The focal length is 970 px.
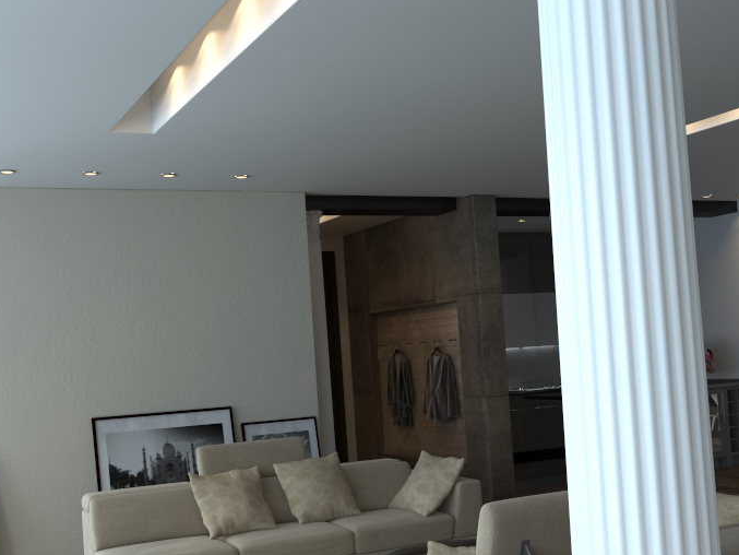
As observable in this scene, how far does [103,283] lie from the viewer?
25.7 ft

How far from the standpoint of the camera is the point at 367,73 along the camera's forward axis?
17.1 feet

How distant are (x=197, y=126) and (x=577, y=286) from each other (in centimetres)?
519

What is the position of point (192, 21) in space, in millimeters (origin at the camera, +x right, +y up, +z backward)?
(-769, 1109, -4243)

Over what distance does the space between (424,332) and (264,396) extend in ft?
9.02

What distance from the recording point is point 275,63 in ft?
16.2

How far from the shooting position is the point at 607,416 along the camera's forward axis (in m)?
1.11

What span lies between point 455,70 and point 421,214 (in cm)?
470

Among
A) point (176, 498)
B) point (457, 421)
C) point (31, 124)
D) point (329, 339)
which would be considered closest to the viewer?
point (31, 124)

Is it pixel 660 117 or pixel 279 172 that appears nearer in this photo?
pixel 660 117

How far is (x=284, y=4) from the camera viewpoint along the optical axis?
13.8 ft

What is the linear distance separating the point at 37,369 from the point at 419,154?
342 centimetres

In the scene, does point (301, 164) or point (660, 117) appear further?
point (301, 164)

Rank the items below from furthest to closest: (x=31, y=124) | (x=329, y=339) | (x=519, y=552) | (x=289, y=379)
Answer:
(x=329, y=339)
(x=289, y=379)
(x=31, y=124)
(x=519, y=552)

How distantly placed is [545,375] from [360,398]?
121 inches

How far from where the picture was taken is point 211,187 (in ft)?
26.9

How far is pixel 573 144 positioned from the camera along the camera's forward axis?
1.15 metres

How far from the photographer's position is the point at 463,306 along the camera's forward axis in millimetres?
9717

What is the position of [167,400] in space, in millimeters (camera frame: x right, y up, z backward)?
(-1682, -1022, -7963)

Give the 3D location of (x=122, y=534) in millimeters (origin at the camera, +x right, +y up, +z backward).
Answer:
(-1574, -1639, -6048)

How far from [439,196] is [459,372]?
1.85 m

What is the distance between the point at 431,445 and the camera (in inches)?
414

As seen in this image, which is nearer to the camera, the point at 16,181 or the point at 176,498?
the point at 176,498
